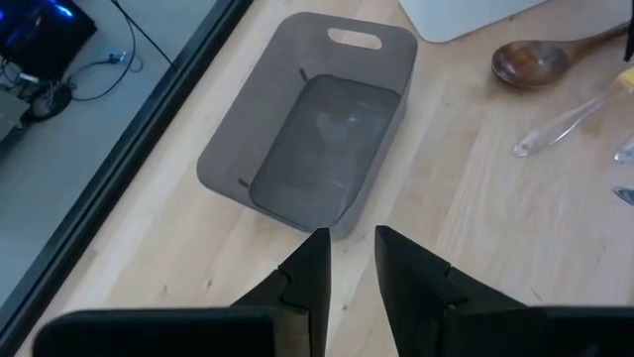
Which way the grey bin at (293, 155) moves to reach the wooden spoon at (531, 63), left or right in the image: right.
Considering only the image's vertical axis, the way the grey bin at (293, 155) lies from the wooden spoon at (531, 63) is down.
